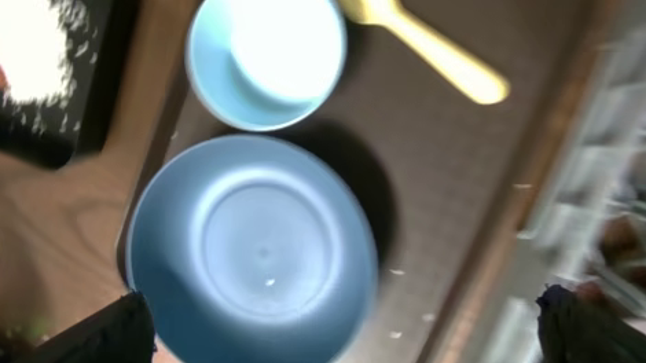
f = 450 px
By my estimate, point (98, 127) is 16 inches from the camera.
By my estimate, point (314, 226) is 15 inches from the camera.
By my estimate, point (601, 349) is 3 inches from the camera.
